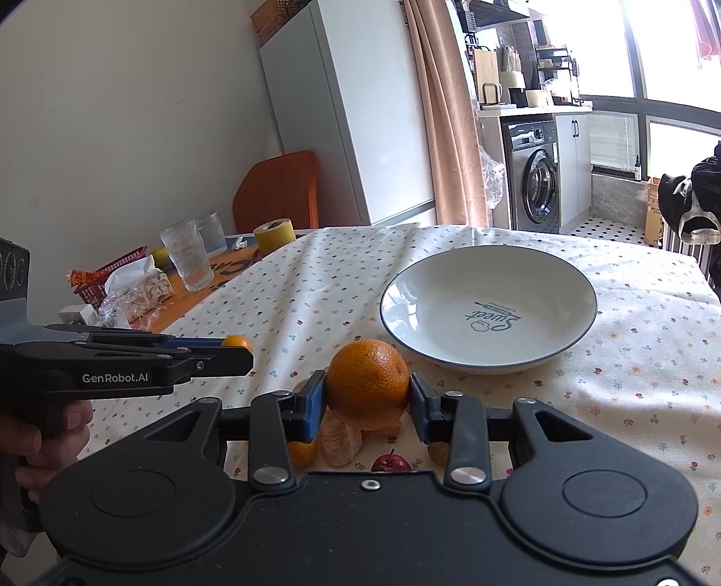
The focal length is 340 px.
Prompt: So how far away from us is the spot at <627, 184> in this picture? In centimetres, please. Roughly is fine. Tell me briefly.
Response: The camera is separated from the spot at <627, 184> by 190 cm.

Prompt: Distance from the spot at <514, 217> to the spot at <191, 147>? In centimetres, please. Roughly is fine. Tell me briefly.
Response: The spot at <191, 147> and the spot at <514, 217> sit about 158 cm from each other.

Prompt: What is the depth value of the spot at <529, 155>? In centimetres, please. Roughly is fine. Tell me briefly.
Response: The z-distance from the camera to the spot at <529, 155> is 154 cm.

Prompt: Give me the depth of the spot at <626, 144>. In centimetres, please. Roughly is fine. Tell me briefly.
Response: In this image, the depth of the spot at <626, 144> is roughly 183 cm.

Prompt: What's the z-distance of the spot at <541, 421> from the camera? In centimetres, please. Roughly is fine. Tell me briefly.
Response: The spot at <541, 421> appears at a camera distance of 8 cm.

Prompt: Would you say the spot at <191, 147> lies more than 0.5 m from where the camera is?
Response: Yes.

